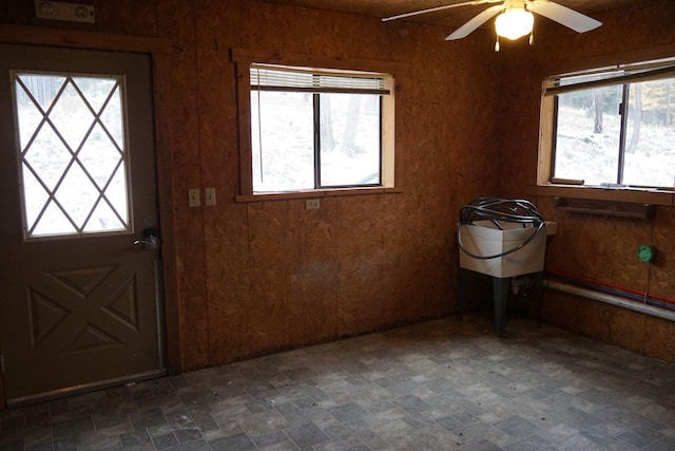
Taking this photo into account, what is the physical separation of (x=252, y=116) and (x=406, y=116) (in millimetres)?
1280

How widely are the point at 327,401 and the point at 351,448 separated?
1.68 ft

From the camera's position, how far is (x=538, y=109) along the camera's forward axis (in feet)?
14.2

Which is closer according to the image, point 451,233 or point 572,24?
point 572,24

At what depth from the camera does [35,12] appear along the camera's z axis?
2824 mm

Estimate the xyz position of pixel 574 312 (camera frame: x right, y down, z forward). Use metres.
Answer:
(1.93, 0.70, 4.23)

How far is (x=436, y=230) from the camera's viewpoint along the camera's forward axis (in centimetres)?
449

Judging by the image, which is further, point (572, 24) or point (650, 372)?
point (650, 372)

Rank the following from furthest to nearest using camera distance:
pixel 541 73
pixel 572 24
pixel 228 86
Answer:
pixel 541 73 → pixel 228 86 → pixel 572 24

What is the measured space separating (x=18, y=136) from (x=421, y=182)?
287 centimetres

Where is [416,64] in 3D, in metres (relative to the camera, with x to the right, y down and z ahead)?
(0.63, -1.28, 4.16)

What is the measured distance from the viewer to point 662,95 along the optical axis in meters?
3.58

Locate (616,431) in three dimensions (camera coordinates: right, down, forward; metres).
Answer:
(1.47, 1.08, 2.73)

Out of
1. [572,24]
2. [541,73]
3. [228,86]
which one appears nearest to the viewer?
[572,24]

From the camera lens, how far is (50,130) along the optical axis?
2945 mm

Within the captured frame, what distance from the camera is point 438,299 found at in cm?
459

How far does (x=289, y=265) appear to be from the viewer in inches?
150

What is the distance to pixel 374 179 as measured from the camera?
4230 mm

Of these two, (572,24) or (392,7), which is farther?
(392,7)

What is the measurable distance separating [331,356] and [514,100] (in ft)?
8.85

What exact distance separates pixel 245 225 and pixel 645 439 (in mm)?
2646

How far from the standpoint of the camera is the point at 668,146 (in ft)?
11.7

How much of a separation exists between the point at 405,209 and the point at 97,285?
7.76 ft
